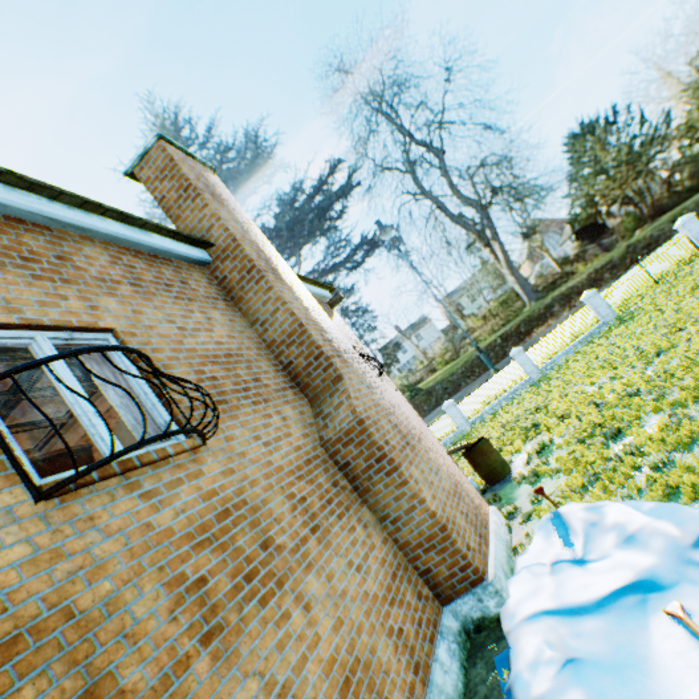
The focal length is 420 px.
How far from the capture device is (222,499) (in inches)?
187

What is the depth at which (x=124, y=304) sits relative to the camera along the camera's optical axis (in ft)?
19.5

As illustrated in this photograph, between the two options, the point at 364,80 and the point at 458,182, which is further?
the point at 458,182

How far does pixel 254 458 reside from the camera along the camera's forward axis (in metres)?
5.70

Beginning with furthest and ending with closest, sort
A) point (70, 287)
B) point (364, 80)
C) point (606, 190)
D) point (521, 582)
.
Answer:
point (364, 80)
point (606, 190)
point (70, 287)
point (521, 582)

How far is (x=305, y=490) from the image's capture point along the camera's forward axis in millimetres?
6095

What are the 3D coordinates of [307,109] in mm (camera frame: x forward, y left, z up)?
(70656, 6501, 37812)

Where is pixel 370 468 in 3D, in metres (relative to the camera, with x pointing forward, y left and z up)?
(7.02, -0.37, -2.03)

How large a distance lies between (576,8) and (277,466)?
236ft

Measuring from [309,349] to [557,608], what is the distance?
5.78m

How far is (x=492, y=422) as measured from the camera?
22.3 meters

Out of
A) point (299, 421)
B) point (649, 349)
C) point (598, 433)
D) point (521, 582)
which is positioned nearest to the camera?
point (521, 582)

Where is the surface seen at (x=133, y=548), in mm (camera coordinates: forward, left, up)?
(3603, 1822, -1697)

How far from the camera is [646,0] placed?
50.7 meters

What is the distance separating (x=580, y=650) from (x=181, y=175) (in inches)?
384

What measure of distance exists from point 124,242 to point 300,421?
13.0ft

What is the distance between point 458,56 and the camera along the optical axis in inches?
2475

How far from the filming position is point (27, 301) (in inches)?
185

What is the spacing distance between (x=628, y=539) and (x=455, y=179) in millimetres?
77046

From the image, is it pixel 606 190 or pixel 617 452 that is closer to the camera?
pixel 617 452

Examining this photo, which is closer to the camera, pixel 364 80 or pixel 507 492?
pixel 507 492

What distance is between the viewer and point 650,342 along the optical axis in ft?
42.8

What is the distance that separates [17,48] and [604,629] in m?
82.3
